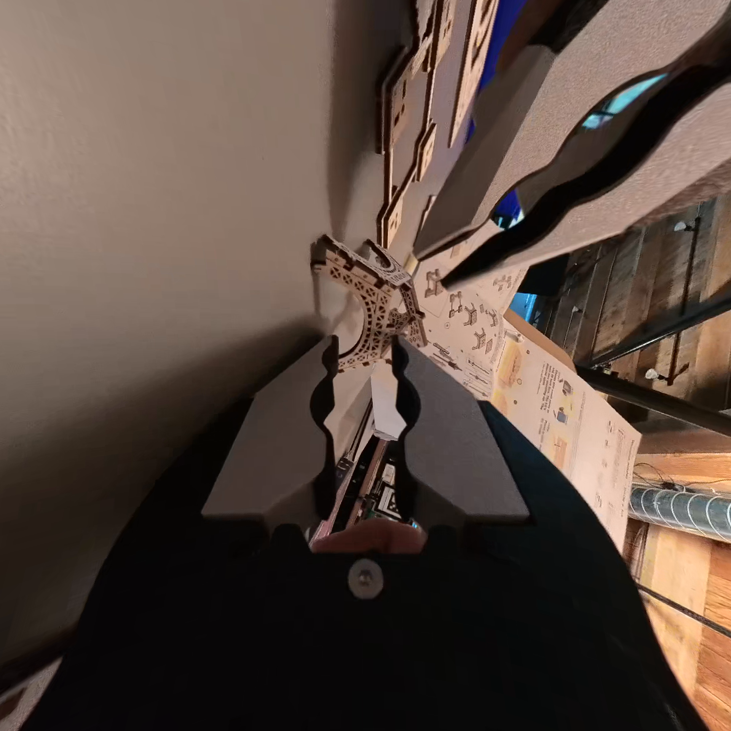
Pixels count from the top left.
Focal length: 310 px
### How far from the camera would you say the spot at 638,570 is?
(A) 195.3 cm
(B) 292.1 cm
B

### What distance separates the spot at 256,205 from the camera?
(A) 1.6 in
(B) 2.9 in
B

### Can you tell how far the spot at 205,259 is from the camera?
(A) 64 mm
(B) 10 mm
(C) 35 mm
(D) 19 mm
A

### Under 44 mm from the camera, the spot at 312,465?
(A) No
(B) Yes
A

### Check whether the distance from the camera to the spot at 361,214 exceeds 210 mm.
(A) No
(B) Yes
A

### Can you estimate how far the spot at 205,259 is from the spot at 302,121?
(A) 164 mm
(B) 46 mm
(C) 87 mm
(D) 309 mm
B

